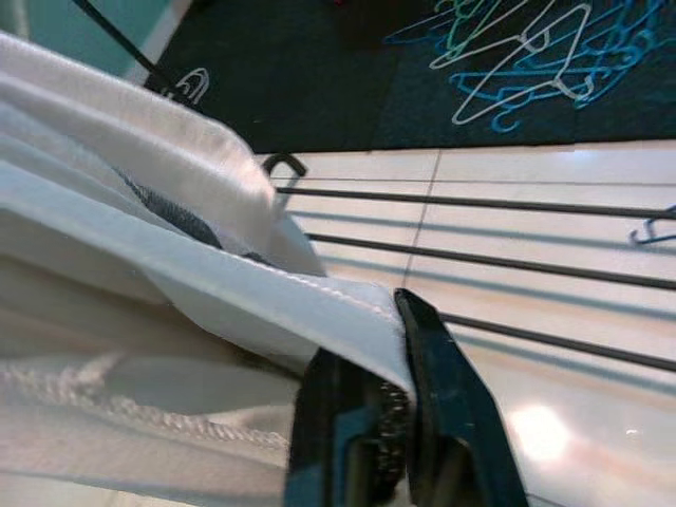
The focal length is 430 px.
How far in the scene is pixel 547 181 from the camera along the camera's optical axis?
0.788 metres

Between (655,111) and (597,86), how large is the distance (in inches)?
4.50

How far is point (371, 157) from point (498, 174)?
29.6 cm

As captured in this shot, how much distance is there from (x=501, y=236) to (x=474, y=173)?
6.13 inches

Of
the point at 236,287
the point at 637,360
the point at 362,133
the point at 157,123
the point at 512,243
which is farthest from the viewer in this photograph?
the point at 362,133

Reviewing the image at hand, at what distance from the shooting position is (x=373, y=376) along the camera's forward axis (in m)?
0.070

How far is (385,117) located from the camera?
1027mm

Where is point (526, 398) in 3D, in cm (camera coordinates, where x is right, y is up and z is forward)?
(28.5, -22.7, 64.6)

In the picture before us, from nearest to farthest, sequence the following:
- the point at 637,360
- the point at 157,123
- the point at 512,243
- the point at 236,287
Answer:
1. the point at 236,287
2. the point at 157,123
3. the point at 637,360
4. the point at 512,243

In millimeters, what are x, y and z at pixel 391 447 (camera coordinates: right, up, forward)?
(8, -30, 64)

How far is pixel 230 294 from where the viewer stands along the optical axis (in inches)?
2.67

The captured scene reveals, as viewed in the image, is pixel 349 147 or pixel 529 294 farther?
pixel 349 147

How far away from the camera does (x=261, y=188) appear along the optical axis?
154 millimetres

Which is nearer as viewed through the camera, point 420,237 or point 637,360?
point 637,360

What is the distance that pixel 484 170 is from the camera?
2.816ft

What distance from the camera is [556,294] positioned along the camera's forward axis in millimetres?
690

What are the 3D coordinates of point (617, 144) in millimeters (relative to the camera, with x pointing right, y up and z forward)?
(495, 186, 756)

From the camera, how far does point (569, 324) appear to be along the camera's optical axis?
0.662m

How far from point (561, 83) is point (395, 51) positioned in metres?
0.435

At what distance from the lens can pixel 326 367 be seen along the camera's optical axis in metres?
0.069

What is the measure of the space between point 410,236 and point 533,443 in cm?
42.0

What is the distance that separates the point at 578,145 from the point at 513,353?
1.341 ft

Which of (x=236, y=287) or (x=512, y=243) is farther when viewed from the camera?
(x=512, y=243)
